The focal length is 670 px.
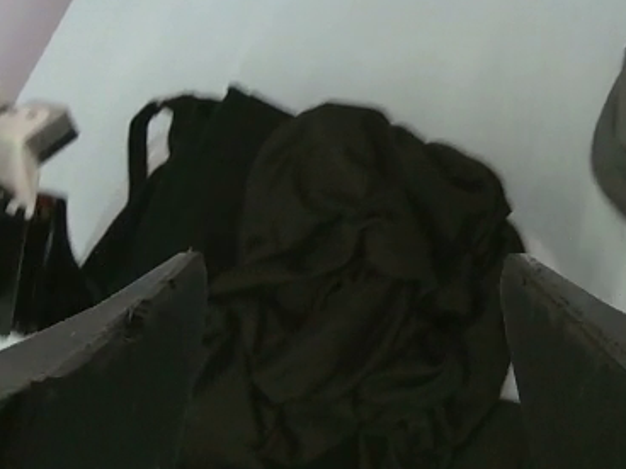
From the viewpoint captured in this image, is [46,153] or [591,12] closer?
[46,153]

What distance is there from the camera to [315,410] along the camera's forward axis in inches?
14.53

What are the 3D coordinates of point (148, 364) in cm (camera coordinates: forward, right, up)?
(11.4, -2.7, -2.1)

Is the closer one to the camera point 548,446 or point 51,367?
point 51,367

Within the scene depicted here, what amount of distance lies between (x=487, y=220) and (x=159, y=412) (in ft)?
0.87

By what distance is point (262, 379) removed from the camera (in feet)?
1.20

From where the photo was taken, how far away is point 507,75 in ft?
1.74

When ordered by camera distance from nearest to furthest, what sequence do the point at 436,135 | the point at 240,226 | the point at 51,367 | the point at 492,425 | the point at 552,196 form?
1. the point at 51,367
2. the point at 492,425
3. the point at 240,226
4. the point at 552,196
5. the point at 436,135

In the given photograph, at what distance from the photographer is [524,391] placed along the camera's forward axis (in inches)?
5.25

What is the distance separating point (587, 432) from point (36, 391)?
0.07 m

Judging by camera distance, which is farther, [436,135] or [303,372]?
[436,135]

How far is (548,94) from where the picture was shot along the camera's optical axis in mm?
508

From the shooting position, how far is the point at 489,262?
0.35m

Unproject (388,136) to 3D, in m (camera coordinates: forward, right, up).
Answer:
(0.351, 0.041, 0.052)

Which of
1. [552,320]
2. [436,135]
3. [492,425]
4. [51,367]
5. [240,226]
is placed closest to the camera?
[51,367]

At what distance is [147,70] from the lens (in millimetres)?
742

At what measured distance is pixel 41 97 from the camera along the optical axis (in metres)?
0.81

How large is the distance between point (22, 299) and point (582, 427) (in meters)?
0.41

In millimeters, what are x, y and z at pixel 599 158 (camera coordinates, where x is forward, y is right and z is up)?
(464, 207, 54)

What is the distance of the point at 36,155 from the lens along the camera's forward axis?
43.6 centimetres

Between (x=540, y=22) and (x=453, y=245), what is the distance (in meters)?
0.28

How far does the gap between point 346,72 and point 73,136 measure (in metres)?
0.26

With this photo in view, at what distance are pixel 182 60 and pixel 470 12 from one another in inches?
12.54
